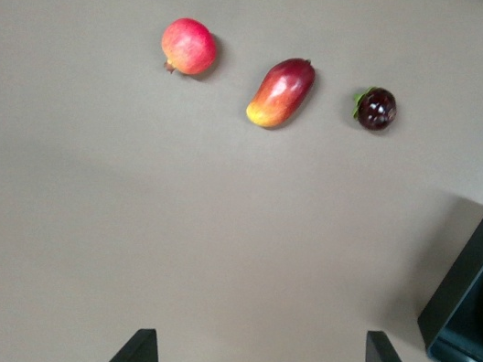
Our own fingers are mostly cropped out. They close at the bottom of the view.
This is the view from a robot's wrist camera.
The box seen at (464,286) is located 42.2 cm from the end effector's fingertips.
